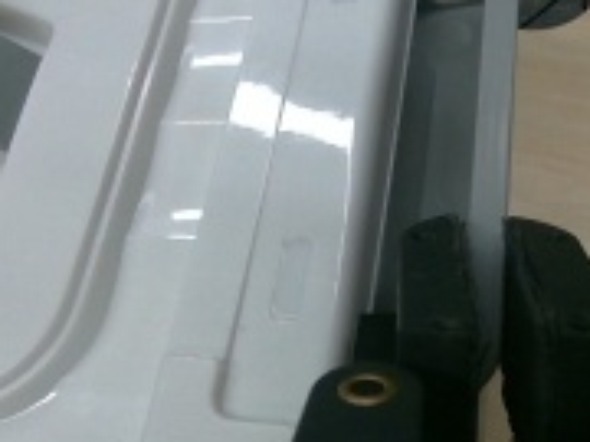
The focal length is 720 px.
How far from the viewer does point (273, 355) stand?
0.100 metres

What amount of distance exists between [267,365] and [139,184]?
8.4cm

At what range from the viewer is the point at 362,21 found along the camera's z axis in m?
0.140

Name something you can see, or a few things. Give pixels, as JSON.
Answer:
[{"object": "thin grey latch", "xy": [493, 83]}]

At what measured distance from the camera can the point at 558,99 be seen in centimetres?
24.8

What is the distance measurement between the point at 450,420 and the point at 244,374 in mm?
34

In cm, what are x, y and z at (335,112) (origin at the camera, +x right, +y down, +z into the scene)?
(0.8, -1.9, 12.8)

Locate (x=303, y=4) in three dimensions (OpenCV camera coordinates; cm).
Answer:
(0.2, -4.5, 15.1)

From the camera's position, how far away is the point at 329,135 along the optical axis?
0.125 m

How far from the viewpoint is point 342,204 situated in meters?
0.114

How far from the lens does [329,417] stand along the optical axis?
68 mm

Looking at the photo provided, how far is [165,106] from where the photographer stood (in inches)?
7.08

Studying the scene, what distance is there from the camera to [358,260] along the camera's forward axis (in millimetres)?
108
